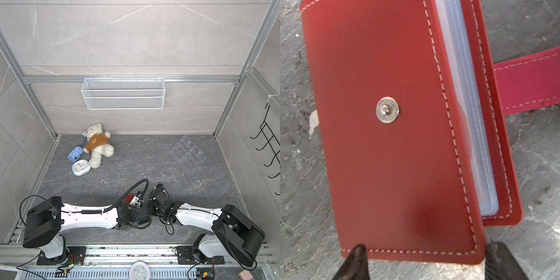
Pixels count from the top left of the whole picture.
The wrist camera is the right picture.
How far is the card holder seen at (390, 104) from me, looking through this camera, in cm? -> About 10.4 centimetres
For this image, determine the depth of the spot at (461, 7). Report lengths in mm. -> About 115 millimetres
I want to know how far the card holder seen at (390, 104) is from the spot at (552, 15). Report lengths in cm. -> About 7.7 centimetres
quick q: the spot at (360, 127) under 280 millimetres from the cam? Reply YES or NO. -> YES
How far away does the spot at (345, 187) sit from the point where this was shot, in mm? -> About 124 millimetres
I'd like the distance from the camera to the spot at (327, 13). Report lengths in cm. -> About 11.4 centimetres
